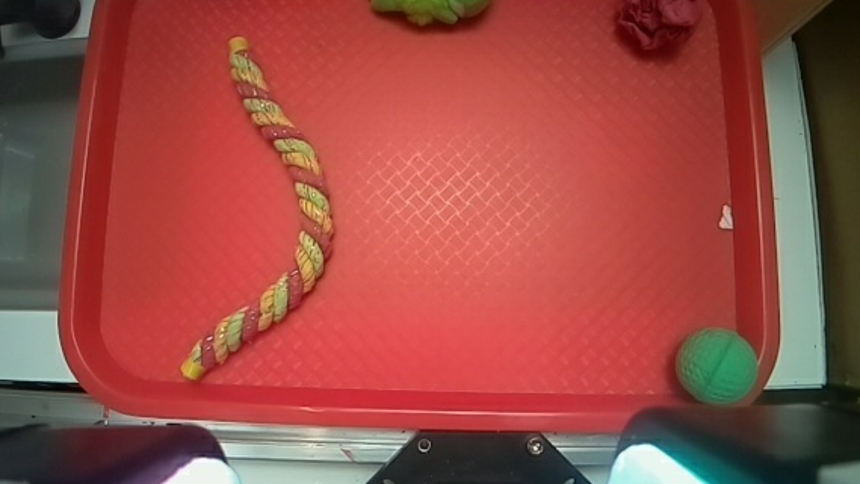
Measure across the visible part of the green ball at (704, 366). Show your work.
Physical size ≈ 4.5 cm
Opposite edges: (676, 366), (757, 366)
Apparent size = 757 − 676 = 81 px
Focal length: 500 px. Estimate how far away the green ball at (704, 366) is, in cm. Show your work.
Distance = focal length × physical size ÷ apparent size = 500 × 4.5 ÷ 81 = 27.8 cm
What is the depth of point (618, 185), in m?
0.30
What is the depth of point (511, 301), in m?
0.30
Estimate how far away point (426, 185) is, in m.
0.30
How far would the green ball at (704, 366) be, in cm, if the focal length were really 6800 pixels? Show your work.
Distance = focal length × physical size ÷ apparent size = 6800 × 4.5 ÷ 81 = 377.8 cm
